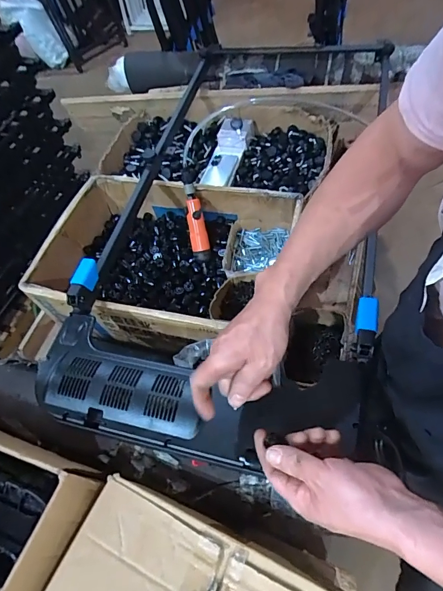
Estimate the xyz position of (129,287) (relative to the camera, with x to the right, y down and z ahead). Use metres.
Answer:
(-0.208, -0.018, 0.875)

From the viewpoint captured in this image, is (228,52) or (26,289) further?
(228,52)

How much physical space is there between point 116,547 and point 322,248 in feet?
1.414

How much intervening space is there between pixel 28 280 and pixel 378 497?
73.2cm

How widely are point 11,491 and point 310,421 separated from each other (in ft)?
1.548

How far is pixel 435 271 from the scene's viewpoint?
303 millimetres

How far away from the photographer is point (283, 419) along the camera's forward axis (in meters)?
0.507

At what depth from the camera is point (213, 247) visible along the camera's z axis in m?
0.920

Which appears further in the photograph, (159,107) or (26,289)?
(159,107)

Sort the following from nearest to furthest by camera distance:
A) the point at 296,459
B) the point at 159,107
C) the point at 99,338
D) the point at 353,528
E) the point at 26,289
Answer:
the point at 353,528 < the point at 296,459 < the point at 26,289 < the point at 99,338 < the point at 159,107

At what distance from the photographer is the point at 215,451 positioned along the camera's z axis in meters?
0.499

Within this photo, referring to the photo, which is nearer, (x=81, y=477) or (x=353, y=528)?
(x=353, y=528)

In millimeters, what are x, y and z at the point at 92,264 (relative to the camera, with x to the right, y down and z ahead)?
(-233, -56, 696)

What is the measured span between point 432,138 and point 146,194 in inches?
27.24

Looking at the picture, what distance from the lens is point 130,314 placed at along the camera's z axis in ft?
2.355

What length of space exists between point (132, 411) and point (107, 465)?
95 mm

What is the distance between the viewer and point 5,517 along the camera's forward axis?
1.977 ft

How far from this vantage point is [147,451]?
560mm

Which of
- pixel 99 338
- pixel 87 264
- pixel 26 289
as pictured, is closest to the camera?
pixel 87 264

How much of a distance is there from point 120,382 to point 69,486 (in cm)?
14.3

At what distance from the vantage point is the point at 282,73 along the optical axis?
1040mm

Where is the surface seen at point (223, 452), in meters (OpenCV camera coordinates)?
(0.003, 0.204, 0.496)

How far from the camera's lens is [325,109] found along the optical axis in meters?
0.988
